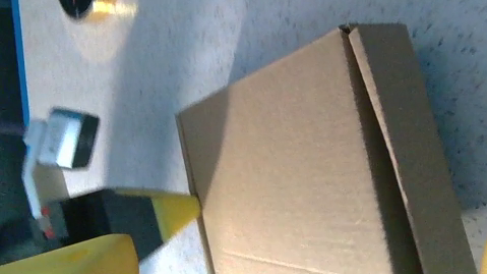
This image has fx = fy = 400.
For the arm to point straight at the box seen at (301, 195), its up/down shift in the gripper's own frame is 5.8 centimeters down.
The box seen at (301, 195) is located 11.0 centimeters from the end effector's fingertips.
